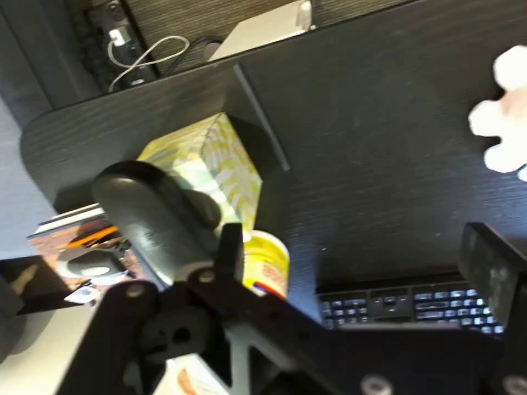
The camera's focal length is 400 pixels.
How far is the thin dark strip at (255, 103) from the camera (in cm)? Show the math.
Physical size ≈ 15.1 cm
Endpoints: (236, 64), (288, 170)
Size in the image = √((288 − 236)² + (170 − 64)²) = 118 px
Depth = focal length × physical size ÷ size in the image = 400 × 15.1 ÷ 118 = 51.2 cm
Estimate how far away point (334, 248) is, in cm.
61.5
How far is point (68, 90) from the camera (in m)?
1.08
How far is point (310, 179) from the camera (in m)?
0.55
